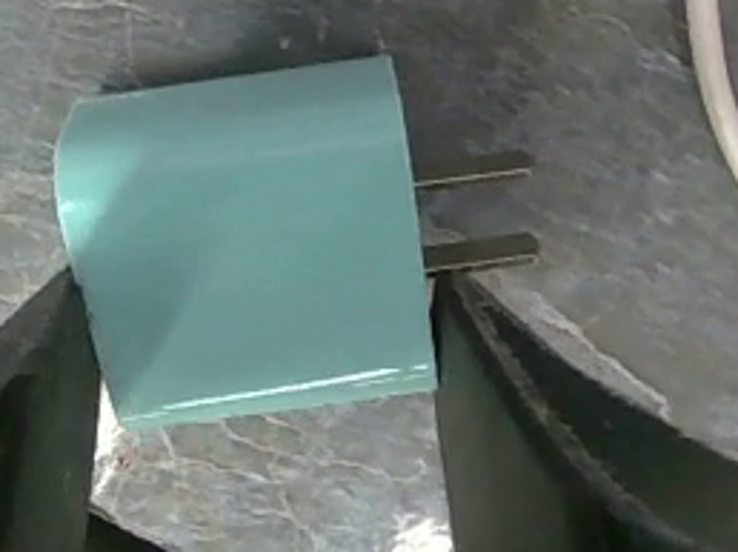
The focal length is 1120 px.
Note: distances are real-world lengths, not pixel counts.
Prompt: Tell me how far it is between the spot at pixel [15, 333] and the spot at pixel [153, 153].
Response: I'd say 1.0 inches.

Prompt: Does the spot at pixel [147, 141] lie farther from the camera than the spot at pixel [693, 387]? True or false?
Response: false

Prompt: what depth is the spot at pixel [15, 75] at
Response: Around 5.8 inches.

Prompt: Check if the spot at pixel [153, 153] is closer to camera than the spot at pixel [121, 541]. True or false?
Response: true

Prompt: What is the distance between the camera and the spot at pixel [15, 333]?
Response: I'd say 4.7 inches.

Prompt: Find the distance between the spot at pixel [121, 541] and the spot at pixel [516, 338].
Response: Close to 3.9 inches.

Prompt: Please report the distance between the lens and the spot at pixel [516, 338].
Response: Depth: 4.8 inches.

